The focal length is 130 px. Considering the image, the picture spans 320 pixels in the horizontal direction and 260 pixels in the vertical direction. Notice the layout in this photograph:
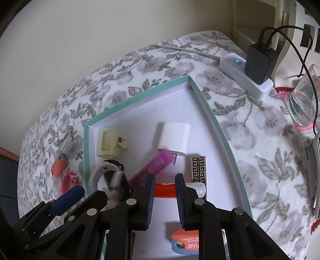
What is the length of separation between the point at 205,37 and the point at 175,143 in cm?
35.4

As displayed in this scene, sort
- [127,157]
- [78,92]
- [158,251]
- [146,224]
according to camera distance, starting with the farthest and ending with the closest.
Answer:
[78,92] → [127,157] → [158,251] → [146,224]

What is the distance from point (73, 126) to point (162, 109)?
0.259 m

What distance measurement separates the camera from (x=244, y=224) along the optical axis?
44 mm

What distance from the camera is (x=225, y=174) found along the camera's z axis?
158mm

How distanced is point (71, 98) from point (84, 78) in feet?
0.300

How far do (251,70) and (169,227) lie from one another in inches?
11.12

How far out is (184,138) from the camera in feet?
0.560

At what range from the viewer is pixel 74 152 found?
0.269 metres

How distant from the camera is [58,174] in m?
0.250

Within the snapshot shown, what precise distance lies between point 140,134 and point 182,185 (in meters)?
0.147

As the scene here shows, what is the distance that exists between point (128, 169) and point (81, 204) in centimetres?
11.8

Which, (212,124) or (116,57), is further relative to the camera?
(116,57)

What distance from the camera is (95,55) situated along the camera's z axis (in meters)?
0.360

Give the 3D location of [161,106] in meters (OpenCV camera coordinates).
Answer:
(0.003, -0.043, 0.237)

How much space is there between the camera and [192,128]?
0.202 metres

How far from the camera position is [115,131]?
21.7 cm

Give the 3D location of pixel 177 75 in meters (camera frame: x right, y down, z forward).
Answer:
(0.038, -0.120, 0.264)

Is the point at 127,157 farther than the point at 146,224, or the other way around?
the point at 127,157

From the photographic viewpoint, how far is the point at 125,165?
0.688ft

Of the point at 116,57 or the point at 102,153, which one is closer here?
the point at 102,153

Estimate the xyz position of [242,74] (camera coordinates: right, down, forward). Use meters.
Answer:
(0.150, -0.107, 0.189)

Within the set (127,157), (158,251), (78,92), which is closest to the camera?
(158,251)
